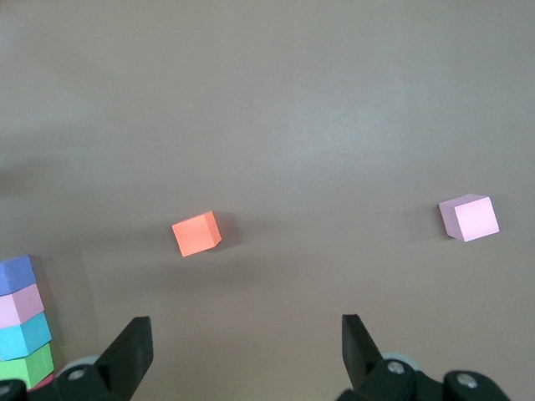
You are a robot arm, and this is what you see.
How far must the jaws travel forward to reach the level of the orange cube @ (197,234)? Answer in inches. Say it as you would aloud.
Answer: Sixteen inches.
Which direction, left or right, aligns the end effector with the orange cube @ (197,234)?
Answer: Left.
